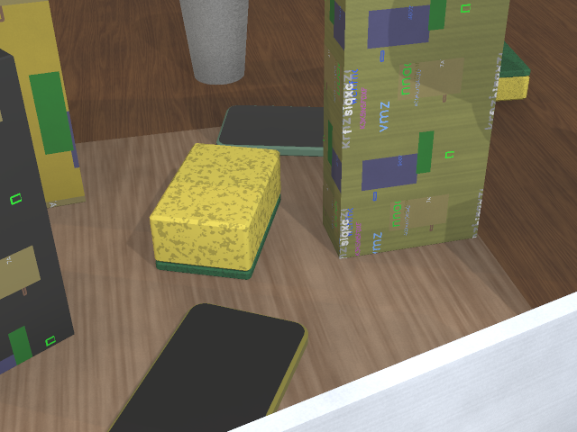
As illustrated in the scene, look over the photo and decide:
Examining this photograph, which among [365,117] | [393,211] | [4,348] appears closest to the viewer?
[4,348]

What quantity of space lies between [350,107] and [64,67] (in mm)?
409

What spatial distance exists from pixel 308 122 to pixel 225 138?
0.069 metres

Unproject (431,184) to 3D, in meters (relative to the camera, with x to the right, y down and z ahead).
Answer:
(0.087, -0.019, 0.492)

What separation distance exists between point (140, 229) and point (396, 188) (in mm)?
174

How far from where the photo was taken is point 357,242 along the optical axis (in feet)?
1.653

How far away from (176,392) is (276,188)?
0.181 meters

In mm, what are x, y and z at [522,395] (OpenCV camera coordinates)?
(85, 66, 296)

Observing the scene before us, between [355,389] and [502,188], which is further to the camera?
[502,188]

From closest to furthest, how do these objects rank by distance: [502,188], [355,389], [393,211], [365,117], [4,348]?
[355,389]
[4,348]
[365,117]
[393,211]
[502,188]

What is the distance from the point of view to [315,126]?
63.9 centimetres

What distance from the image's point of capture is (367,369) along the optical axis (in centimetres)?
42.8

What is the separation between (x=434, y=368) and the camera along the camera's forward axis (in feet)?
0.857

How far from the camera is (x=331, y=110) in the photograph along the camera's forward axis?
475 mm

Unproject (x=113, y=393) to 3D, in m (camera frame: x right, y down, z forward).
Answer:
(-0.090, 0.092, 0.417)

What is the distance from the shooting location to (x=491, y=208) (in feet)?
1.825

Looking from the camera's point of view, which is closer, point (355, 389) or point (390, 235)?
point (355, 389)

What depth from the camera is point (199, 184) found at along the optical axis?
50.9cm

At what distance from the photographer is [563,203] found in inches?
22.03

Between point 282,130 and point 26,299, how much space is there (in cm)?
27.4

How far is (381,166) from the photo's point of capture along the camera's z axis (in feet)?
1.563

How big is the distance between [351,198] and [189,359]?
0.451 feet
